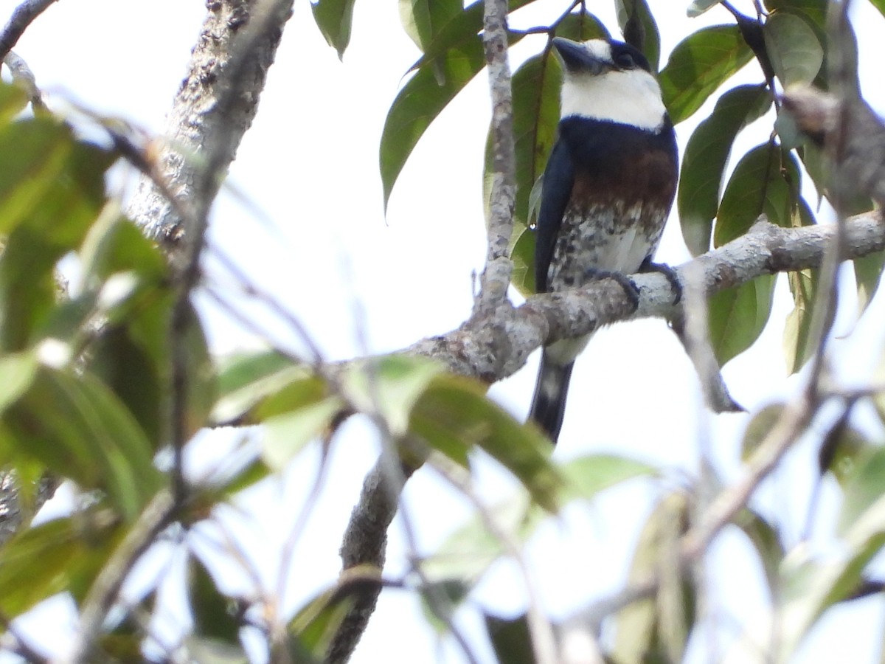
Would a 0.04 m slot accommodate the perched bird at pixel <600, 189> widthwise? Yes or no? No
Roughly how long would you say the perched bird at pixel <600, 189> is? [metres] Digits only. 0.210
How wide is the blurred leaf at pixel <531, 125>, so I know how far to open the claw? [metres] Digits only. 0.031
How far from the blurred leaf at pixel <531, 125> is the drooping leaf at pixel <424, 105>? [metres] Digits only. 0.065
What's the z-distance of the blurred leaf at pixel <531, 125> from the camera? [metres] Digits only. 0.794
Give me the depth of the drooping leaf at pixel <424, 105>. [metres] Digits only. 0.754
